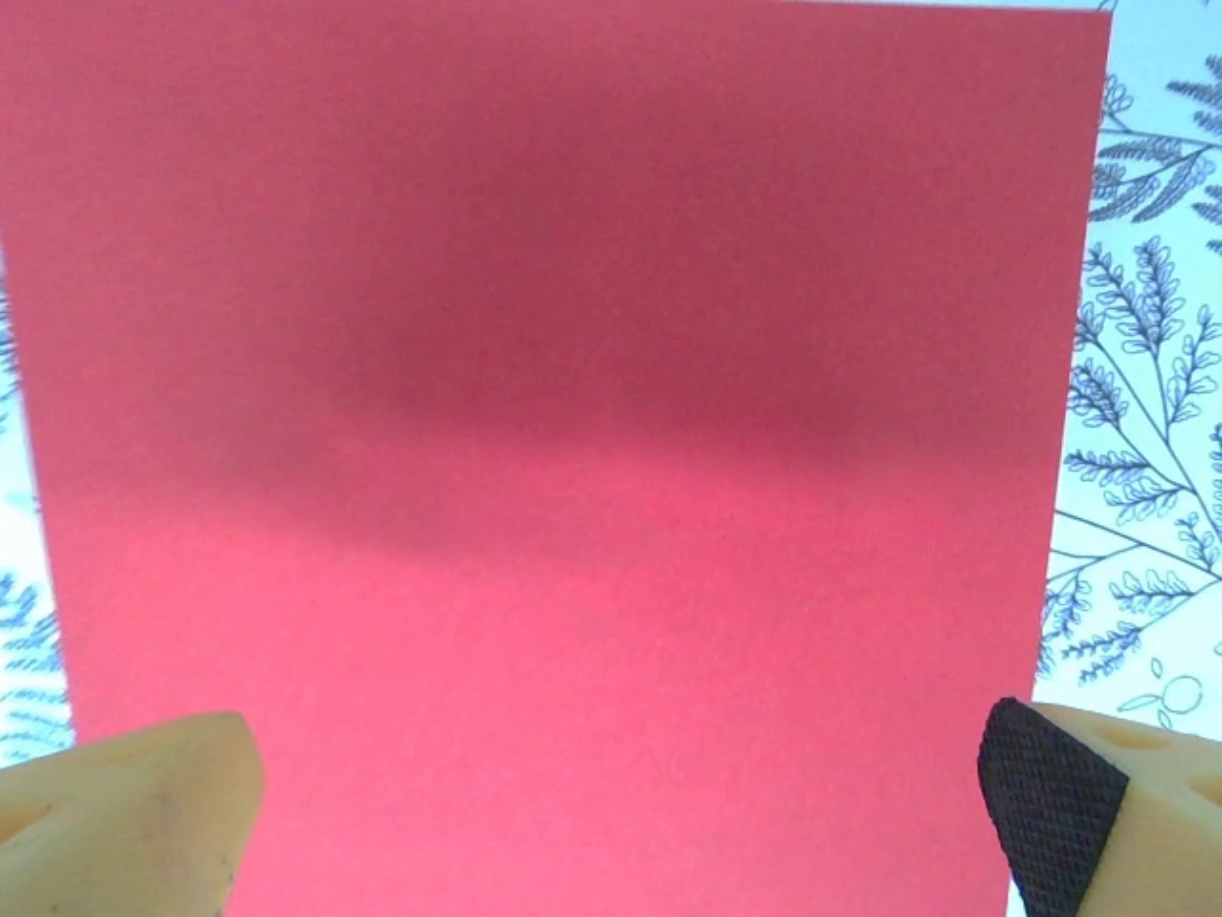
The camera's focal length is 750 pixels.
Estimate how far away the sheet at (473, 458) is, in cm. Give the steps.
Real span: about 18.9 cm
Edges: (33, 458), (1058, 458)
Span in the image = 1058 - 33 = 1025 px
Depth = focal length * real span / span in the image = 750 * 18.9 / 1025 = 13.8 cm
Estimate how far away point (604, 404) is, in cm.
13.5
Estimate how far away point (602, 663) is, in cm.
14.5
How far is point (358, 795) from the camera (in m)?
0.146
